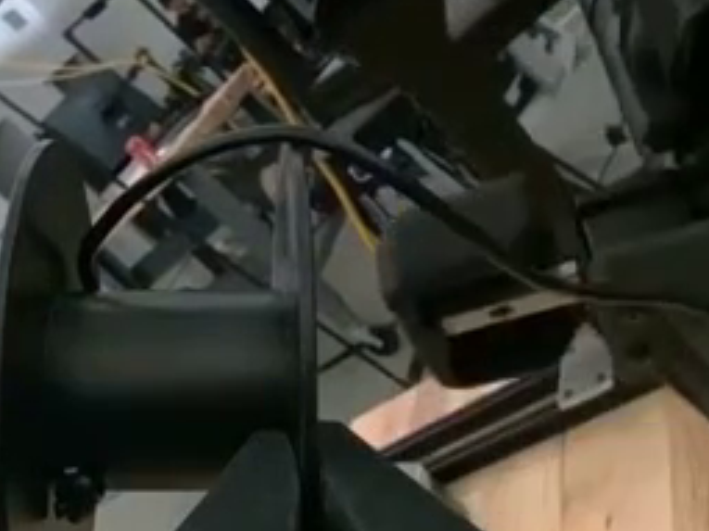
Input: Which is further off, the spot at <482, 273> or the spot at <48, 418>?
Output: spot at <482, 273>
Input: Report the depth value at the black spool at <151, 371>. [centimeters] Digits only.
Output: 12.6
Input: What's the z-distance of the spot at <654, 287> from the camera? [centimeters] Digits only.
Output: 19.7
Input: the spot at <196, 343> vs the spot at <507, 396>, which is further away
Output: spot at <507, 396>
